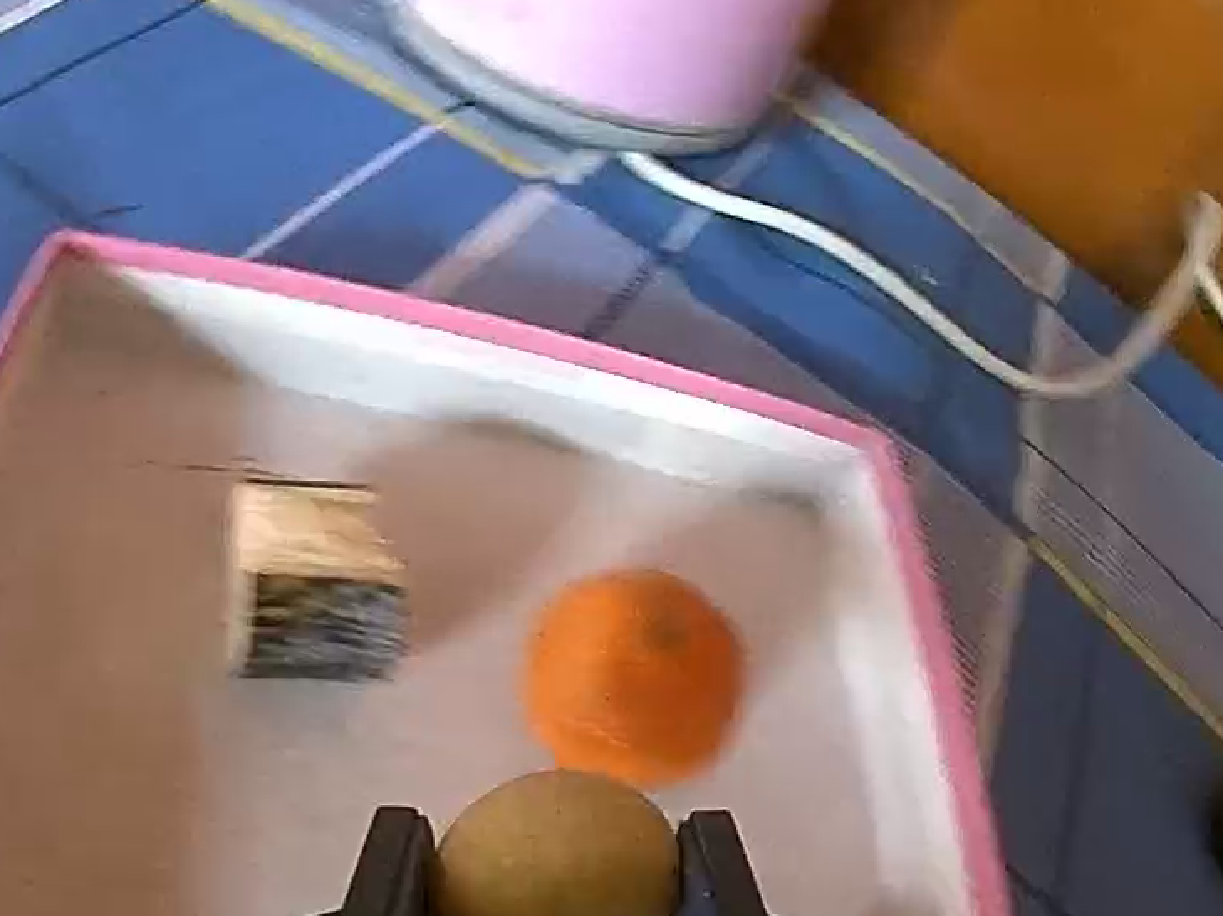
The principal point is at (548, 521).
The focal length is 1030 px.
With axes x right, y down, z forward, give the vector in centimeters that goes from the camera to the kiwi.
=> 0.1, 3.2, 10.3
